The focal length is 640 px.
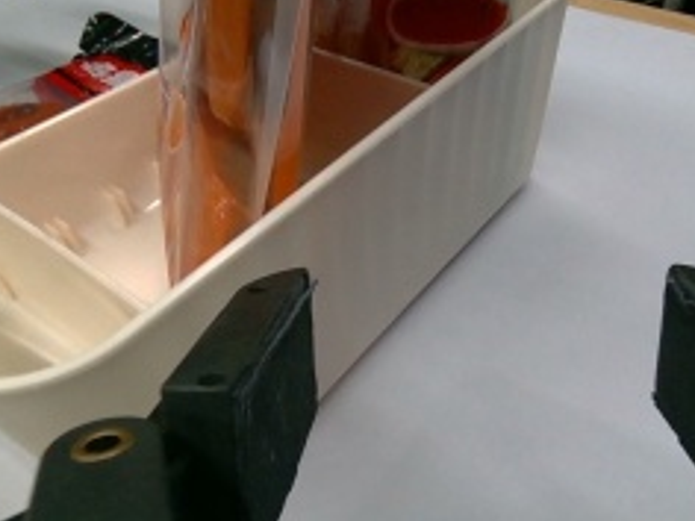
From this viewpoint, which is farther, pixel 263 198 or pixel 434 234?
pixel 434 234

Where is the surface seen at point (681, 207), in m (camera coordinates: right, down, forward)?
(0.146, -0.023, 0.263)

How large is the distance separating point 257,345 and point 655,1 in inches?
85.78

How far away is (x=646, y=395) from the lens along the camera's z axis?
0.657 feet

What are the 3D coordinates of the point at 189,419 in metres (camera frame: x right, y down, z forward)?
(-0.016, 0.017, 0.070)

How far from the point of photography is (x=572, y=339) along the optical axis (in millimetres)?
219

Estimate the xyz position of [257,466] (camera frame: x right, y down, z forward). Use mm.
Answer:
(-10, 23, 74)

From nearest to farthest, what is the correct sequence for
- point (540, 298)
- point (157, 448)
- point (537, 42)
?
point (157, 448) < point (537, 42) < point (540, 298)

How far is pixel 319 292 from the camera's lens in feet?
0.564

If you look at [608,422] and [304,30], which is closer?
[304,30]

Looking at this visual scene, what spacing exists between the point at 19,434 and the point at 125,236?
154 mm

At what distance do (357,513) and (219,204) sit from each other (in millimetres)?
95

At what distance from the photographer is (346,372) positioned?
8.64 inches

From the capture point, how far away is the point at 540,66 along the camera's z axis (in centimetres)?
22.7

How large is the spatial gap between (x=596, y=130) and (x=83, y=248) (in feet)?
0.785

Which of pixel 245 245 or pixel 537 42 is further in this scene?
pixel 537 42

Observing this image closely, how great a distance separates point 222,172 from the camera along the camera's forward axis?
0.157 meters

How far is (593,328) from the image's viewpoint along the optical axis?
222 mm

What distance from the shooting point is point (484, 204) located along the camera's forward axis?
9.60 inches

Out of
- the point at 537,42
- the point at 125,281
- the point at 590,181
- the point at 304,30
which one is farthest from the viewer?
the point at 590,181

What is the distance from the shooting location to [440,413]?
204mm

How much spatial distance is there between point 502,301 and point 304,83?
13.0cm

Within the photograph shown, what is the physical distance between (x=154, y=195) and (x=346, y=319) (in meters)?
0.132
